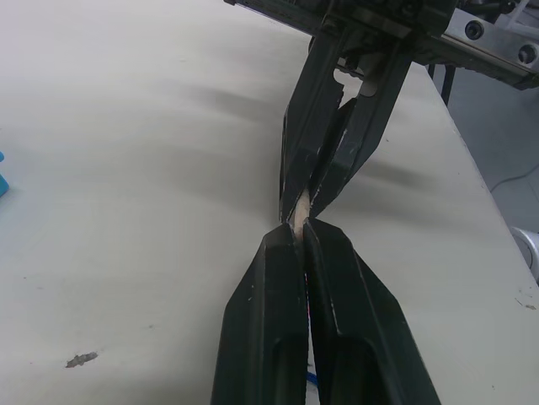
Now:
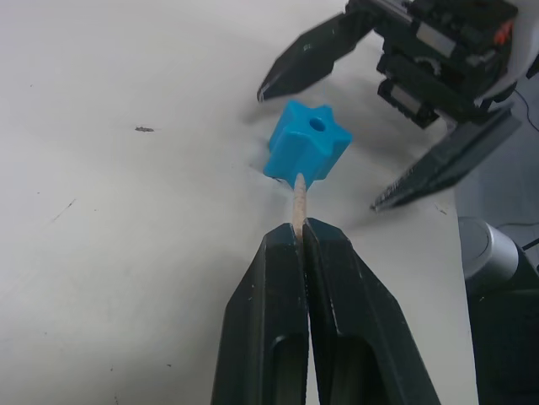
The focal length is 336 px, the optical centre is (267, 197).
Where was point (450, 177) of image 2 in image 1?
moved
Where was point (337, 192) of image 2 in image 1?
hidden
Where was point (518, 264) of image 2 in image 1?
out of view
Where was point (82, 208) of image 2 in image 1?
out of view
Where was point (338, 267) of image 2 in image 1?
on the gripper
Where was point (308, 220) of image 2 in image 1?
on the gripper
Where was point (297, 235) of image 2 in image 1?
on the gripper
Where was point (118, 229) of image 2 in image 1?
out of view
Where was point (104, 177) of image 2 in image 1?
out of view
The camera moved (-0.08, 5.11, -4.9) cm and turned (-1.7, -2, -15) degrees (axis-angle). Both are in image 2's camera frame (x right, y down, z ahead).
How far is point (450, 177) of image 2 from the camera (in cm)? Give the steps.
Same point in image 1: it moved, so can't triangulate
Depth ≈ 13.4 cm
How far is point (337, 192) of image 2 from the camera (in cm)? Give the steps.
Same point in image 1: hidden, so can't triangulate
Depth ≈ 16.7 cm
